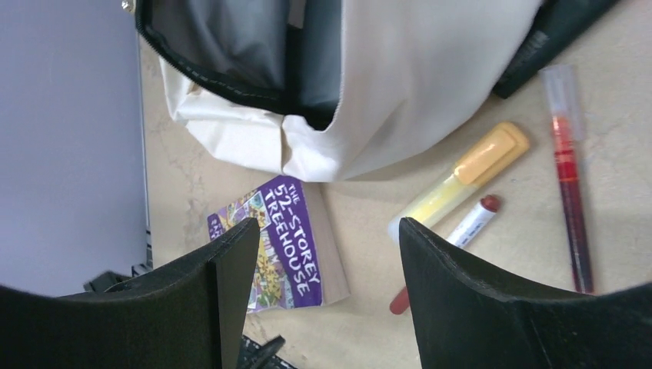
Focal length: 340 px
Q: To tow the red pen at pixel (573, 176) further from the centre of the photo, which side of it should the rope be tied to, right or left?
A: Right
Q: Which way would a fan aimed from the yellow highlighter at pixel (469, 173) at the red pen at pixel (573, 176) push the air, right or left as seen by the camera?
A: Right
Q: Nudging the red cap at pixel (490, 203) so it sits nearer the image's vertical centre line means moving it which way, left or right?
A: Left
